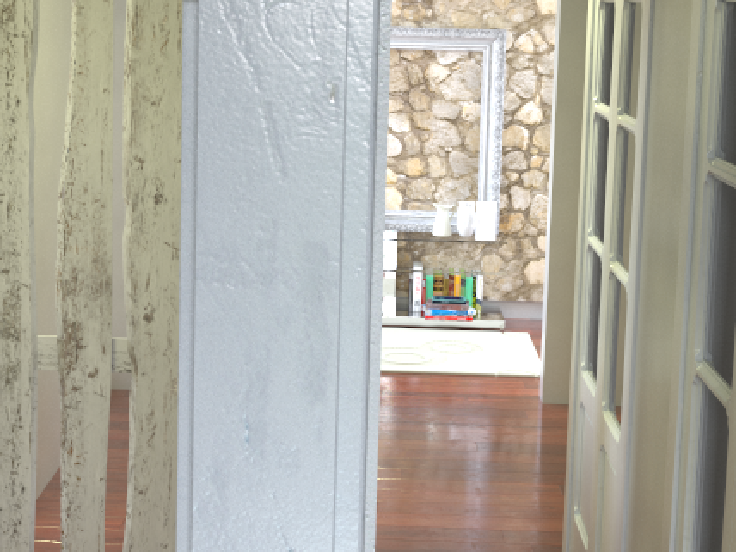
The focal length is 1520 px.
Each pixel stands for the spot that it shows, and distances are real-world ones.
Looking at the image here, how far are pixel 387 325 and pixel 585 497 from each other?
13.8ft

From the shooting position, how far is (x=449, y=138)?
30.8 feet

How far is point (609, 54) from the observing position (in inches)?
199

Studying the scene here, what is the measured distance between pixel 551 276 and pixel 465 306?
167cm

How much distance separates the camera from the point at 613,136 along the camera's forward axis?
455cm

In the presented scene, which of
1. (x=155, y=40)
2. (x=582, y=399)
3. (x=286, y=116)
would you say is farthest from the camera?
(x=582, y=399)

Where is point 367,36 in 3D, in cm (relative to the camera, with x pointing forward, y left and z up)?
(96, 0, 15)

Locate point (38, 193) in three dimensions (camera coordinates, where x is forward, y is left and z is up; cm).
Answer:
(575, 125, 31)

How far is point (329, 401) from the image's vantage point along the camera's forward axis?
0.99 m

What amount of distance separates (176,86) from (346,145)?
290cm

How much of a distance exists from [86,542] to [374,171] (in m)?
3.23

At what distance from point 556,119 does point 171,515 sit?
386cm

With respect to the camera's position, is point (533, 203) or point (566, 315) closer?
point (566, 315)

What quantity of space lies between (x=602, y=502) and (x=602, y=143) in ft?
3.85

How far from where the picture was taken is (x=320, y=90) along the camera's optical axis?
0.95 metres

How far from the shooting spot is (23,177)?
386 centimetres

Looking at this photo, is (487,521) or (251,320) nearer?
(251,320)

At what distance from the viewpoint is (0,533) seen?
4.03m

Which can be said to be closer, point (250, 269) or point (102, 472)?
point (250, 269)

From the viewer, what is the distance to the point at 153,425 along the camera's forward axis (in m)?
3.97

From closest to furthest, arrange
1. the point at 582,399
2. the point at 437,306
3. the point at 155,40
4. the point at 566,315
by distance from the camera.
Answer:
the point at 155,40 < the point at 582,399 < the point at 566,315 < the point at 437,306

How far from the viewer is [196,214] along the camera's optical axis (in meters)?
0.97

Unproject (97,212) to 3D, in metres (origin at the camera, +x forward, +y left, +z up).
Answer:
(3.87, 0.69, 0.16)
